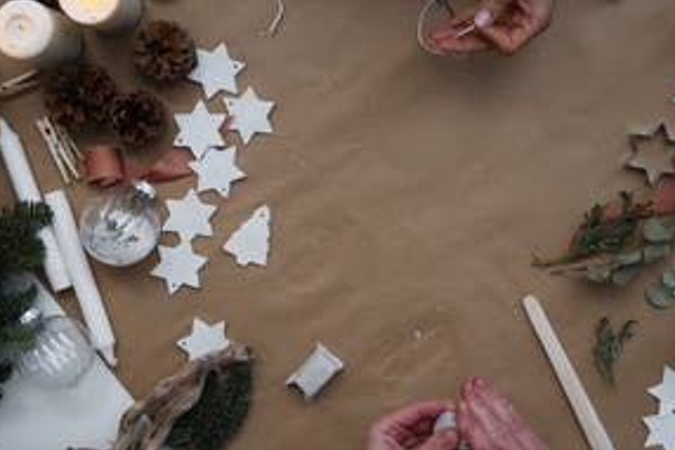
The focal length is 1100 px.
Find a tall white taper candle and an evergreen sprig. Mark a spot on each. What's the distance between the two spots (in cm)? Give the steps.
Tall white taper candle: at (31, 196), depth ≈ 89.6 cm
Evergreen sprig: at (215, 413), depth ≈ 86.1 cm
Offset across the image ≈ 22.9 cm
Depth offset = 89.6 - 86.1 = 3.5 cm
Distance = √(offset across the image² + depth offset²) = √(22.9² + 3.5²) = 23.2 cm
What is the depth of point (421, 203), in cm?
89.8
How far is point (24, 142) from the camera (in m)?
0.910
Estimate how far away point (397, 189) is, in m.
0.899
